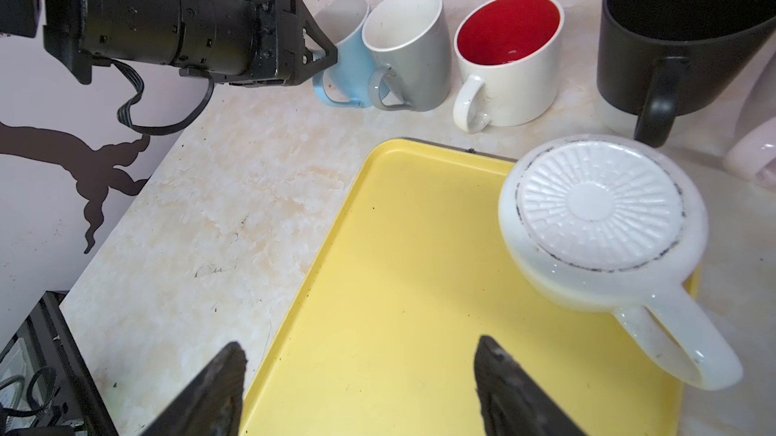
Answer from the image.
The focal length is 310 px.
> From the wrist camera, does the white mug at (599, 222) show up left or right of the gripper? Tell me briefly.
Pretty sure it's right.
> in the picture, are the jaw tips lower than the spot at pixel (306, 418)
No.
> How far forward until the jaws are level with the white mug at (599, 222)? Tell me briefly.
It's 73mm.
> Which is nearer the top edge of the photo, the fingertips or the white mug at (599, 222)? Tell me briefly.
The white mug at (599, 222) is nearer the top of the photo than the fingertips.
